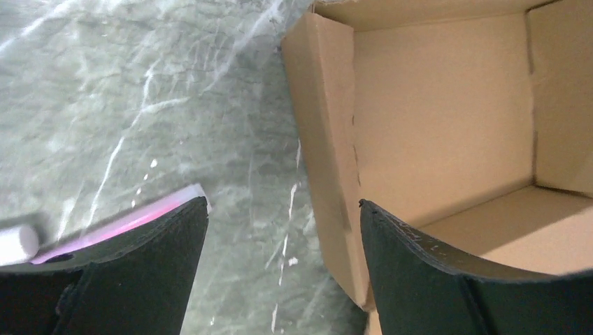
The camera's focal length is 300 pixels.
Prompt: Before grasping the box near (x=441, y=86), should you move the gripper right?
[A] No
[B] Yes
Response: B

Prompt: How far does the pink highlighter sit to either side of the jaws?
[A] 11 centimeters left
[B] 11 centimeters right
Response: A

